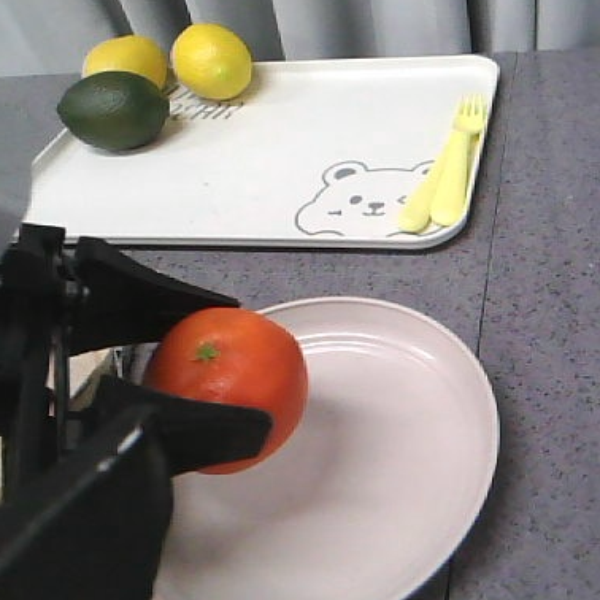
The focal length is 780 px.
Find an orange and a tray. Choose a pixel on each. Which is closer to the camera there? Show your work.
Orange: pixel (226, 386), depth: about 31.7 cm
Tray: pixel (281, 148), depth: about 64.2 cm
Comparison: 31.7 < 64.2
Closer to the camera: orange
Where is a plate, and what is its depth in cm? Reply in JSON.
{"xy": [376, 511], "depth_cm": 36.8}
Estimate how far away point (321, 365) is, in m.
0.444
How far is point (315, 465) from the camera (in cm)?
39.6
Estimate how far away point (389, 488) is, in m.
0.377
